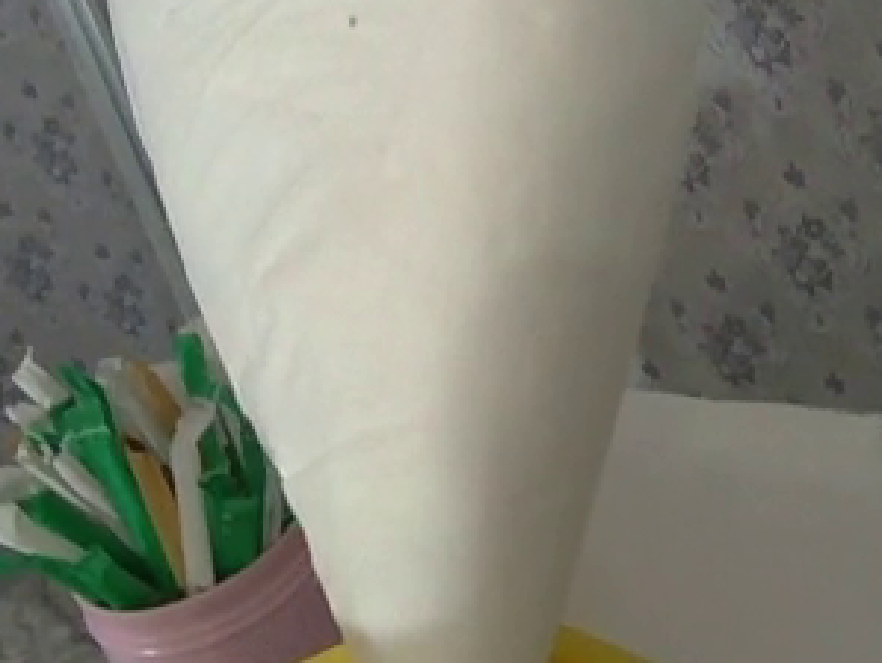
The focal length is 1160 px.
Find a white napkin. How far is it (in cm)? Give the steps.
Position in the image: (412, 4)
Endpoints: (213, 329), (676, 174)
Size in pixels = sqrt((676 - 213)^2 + (329 - 174)^2) = 488 px
True size: about 3.0 cm
Distance from the camera = focal length * true size / size in pixels = 1160 * 3.0 / 488 = 7.1 cm
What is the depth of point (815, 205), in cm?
60.6
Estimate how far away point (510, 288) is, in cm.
6.2
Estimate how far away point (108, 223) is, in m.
0.867
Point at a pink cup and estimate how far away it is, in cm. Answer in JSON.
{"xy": [208, 643], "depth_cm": 41.8}
